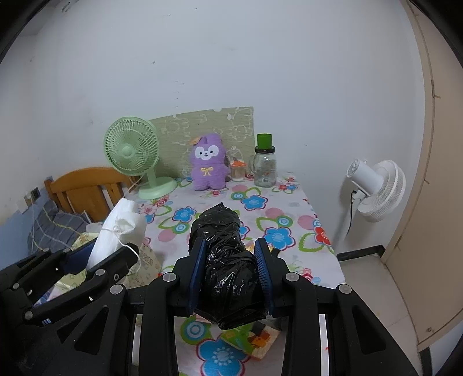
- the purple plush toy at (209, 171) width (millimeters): 126
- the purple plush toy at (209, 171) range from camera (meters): 0.64
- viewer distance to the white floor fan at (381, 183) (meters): 0.54
